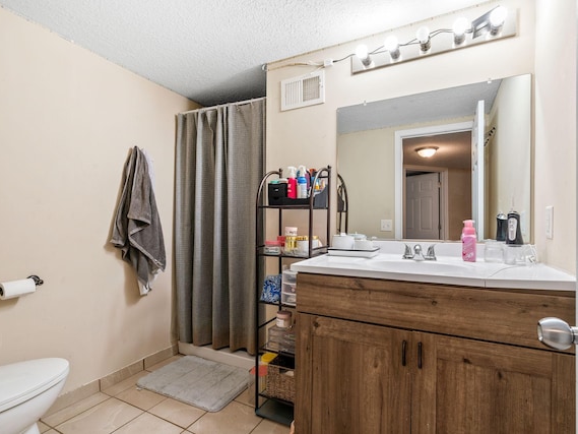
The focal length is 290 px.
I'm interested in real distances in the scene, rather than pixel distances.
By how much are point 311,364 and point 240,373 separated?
1164mm

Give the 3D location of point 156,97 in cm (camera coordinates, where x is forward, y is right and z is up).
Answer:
(244, -109, 99)

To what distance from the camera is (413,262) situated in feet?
4.64

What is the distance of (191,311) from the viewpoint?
2519mm

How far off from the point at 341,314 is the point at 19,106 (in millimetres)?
2060

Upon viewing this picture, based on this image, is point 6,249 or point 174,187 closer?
point 6,249

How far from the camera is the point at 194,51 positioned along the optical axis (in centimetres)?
197

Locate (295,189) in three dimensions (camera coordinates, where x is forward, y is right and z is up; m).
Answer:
(1.77, 0.04, 0.17)

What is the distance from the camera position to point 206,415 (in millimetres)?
1752

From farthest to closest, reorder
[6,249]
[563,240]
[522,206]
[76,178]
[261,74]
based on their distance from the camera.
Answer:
[261,74]
[76,178]
[6,249]
[522,206]
[563,240]

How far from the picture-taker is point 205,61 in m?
2.08

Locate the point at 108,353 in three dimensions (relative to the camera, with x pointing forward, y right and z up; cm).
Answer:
(208, -126, -95)

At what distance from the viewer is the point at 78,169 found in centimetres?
194

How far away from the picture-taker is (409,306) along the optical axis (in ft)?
3.50

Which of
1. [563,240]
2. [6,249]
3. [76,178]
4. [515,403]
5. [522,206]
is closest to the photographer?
[515,403]

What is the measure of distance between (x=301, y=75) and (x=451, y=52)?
928 millimetres

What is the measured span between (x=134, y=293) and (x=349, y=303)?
1817 millimetres

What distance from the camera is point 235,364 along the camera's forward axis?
7.48 ft

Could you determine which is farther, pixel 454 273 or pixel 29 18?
pixel 29 18

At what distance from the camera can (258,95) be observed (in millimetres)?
2629

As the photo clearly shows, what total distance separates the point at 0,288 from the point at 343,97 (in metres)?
2.19

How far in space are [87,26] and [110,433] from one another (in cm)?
231

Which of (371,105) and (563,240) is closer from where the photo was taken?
(563,240)
